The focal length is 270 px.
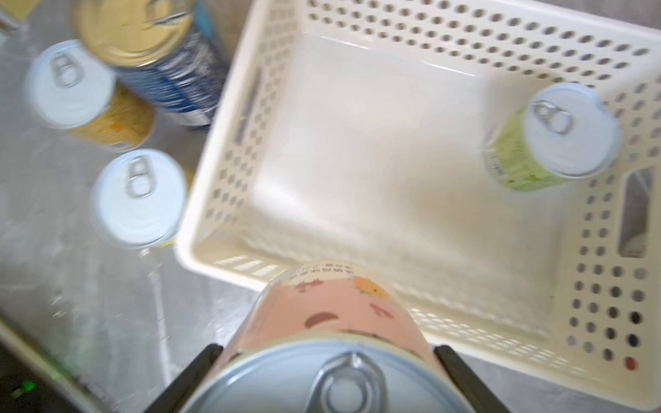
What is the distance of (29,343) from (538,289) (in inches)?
19.55

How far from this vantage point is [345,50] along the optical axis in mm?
295

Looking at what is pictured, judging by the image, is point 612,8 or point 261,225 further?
point 612,8

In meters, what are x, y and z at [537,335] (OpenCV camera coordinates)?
(0.195, 0.114, 0.266)

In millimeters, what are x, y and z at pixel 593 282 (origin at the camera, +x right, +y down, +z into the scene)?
(225, 61, 243)

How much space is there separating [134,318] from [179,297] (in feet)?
0.16

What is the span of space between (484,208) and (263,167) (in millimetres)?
227

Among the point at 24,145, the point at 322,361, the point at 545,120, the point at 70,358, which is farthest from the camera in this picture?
the point at 24,145

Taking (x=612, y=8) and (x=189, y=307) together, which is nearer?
(x=189, y=307)

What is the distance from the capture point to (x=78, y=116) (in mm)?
226

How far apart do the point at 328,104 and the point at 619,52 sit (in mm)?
245

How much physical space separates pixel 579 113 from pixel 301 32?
26.3 centimetres

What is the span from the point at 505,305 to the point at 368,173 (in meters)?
0.18

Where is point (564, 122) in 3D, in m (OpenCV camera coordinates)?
(0.192, -0.065, 0.231)

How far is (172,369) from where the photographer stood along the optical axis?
257mm

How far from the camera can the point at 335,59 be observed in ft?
0.97

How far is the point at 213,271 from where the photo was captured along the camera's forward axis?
193 mm

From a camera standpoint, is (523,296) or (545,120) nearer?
(545,120)

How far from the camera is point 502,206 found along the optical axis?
0.28m

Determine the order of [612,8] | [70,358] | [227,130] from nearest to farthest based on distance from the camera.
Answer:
1. [227,130]
2. [70,358]
3. [612,8]

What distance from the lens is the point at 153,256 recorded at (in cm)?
27.0

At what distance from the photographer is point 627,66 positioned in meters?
0.23

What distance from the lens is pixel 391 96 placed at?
0.29 m
